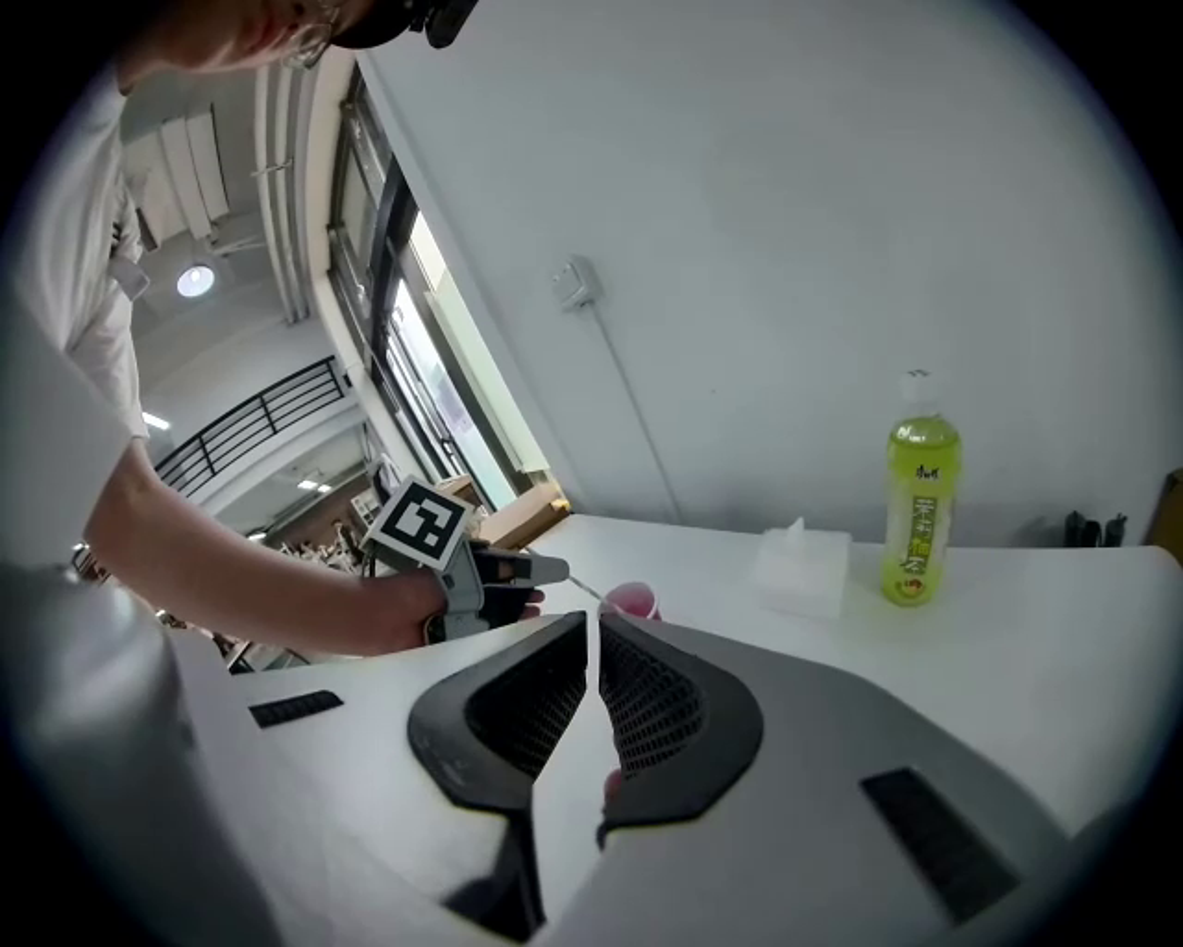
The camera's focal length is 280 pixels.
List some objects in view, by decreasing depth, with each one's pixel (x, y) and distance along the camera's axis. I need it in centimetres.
- cardboard box: [463, 487], 149.8 cm
- cardboard box: [540, 509], 79.1 cm
- white power plug: [575, 287], 46.9 cm
- pink cup: [638, 598], 30.8 cm
- white tissue pack: [801, 570], 24.1 cm

